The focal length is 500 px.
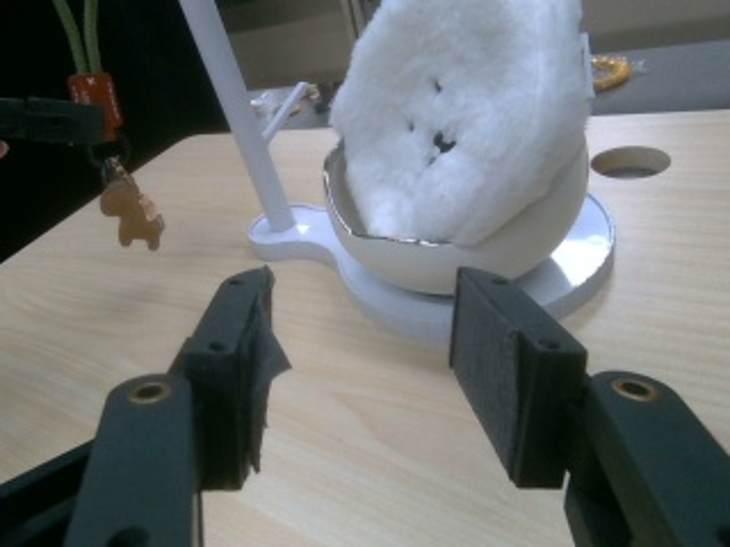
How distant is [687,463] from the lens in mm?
58

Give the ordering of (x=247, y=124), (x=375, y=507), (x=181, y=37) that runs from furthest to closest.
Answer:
1. (x=181, y=37)
2. (x=247, y=124)
3. (x=375, y=507)

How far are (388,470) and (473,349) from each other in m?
0.146

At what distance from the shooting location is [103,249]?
45.8 cm

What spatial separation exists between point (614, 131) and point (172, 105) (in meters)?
1.145

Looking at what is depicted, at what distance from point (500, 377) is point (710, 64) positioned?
97.00 inches

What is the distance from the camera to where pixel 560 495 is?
20.0 centimetres

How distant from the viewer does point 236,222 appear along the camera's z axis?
0.443 meters

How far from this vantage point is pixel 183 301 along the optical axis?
36.0 centimetres

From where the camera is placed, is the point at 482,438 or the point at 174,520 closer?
the point at 174,520

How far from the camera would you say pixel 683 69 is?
6.684 ft

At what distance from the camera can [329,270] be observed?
352mm

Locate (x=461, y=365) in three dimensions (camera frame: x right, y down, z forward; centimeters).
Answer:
(2.0, 1.9, 10.5)

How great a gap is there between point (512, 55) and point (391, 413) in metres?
0.165

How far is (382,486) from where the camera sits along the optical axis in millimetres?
217

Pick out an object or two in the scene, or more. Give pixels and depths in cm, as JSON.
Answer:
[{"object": "small tan figure charm", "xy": [133, 217], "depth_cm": 31.8}]

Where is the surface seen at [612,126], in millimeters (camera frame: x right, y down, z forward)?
(203, -122, 429)

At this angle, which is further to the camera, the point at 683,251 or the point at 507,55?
the point at 683,251
